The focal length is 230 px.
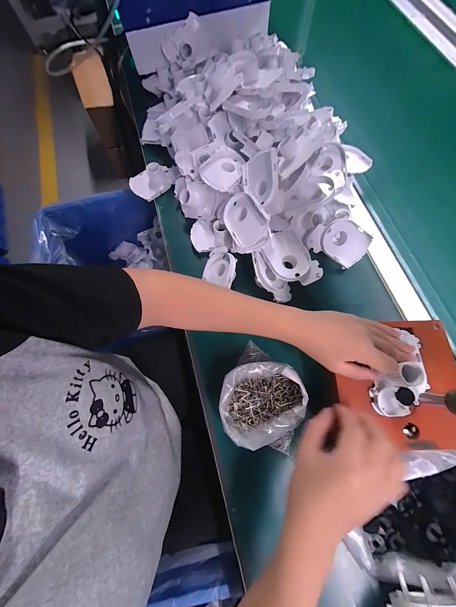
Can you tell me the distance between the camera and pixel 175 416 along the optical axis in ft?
1.500

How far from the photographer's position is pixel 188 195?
0.413 meters

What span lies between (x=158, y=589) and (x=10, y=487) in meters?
0.440

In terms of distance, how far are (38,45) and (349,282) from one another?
8.135ft

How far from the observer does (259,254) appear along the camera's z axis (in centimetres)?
37.8

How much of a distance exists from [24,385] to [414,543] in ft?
1.513

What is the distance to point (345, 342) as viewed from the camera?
0.262 metres

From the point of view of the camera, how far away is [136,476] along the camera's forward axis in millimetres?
275

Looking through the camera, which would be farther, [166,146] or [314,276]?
[166,146]

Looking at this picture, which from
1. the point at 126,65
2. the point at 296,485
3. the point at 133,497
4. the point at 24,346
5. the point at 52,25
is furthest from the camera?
the point at 52,25

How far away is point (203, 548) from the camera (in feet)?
1.477

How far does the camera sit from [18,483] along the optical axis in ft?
0.600

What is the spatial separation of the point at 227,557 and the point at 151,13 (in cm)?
114.2

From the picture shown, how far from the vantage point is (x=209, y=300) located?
313 millimetres

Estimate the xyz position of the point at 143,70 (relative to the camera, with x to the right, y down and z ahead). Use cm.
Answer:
(-20.6, -56.9, 56.8)

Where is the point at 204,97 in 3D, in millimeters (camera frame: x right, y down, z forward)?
(-46, -402, 454)

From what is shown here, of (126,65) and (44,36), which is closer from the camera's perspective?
(126,65)

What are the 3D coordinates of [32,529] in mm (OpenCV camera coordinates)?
(-144, 167, 172)

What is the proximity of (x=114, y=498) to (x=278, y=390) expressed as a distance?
217 millimetres

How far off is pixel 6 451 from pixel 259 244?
35.5 centimetres

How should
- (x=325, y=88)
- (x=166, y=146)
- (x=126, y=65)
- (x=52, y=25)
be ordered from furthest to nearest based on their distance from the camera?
(x=52, y=25) → (x=325, y=88) → (x=126, y=65) → (x=166, y=146)

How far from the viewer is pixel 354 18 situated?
0.954m

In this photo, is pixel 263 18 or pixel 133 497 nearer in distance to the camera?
pixel 133 497
